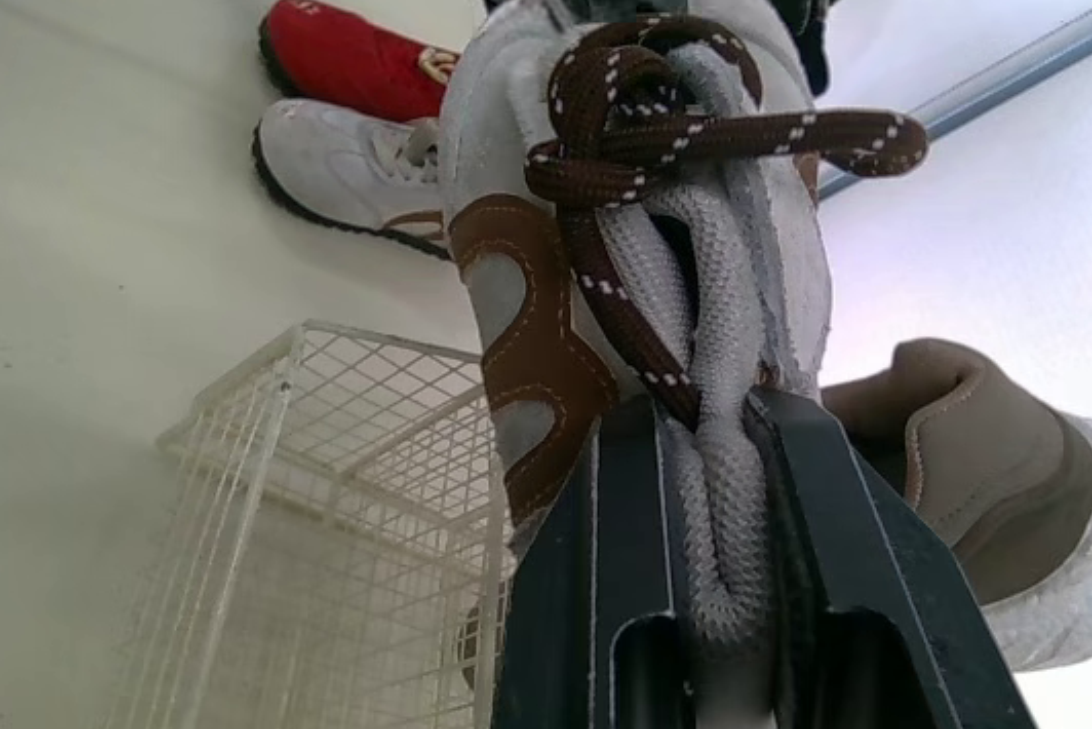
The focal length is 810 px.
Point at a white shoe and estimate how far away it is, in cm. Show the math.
Pixel: (356, 173)
Endpoints: (345, 229), (363, 116)
Apparent size = √((363 − 345)² + (229 − 116)²) = 114 px
Physical size ≈ 6.5 cm
Distance from the camera = focal length × physical size / apparent size = 810 × 6.5 / 114 = 46.2 cm
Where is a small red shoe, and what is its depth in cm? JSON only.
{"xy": [323, 52], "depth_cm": 45.0}
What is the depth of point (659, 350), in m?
0.086
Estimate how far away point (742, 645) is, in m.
0.069
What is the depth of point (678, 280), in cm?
9.1
